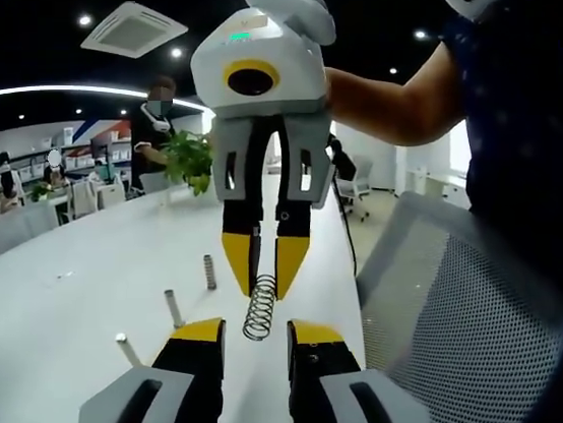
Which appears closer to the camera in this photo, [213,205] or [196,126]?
[213,205]

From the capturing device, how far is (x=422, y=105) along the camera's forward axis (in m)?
0.236

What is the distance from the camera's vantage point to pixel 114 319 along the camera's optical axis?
0.691 feet

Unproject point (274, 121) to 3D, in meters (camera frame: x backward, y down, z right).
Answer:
(-0.144, -0.064, -0.004)

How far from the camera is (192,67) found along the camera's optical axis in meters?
0.086

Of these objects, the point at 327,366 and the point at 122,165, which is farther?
the point at 122,165

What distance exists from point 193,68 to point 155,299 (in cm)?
32.2

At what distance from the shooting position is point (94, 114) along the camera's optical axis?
10.267ft

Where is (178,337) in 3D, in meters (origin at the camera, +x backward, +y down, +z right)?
(-0.075, 0.056, -0.045)

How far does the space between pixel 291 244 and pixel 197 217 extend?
2.171ft

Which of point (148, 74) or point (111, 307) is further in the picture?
point (148, 74)

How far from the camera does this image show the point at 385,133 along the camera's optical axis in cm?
26.8

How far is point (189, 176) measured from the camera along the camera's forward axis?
0.760 meters

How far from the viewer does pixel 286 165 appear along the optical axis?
5.61 inches

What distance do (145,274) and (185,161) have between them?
51.4 centimetres

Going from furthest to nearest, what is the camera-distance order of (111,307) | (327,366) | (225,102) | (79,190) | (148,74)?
1. (148,74)
2. (79,190)
3. (111,307)
4. (225,102)
5. (327,366)

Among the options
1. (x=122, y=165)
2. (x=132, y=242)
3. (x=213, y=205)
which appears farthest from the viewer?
(x=122, y=165)

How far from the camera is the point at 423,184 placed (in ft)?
11.365

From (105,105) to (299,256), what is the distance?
5.697 m

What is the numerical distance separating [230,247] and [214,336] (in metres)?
0.069

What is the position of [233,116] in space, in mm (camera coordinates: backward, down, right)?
(-140, -68, -33)

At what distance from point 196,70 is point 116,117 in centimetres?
557.2

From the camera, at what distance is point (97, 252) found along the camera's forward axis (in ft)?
1.349
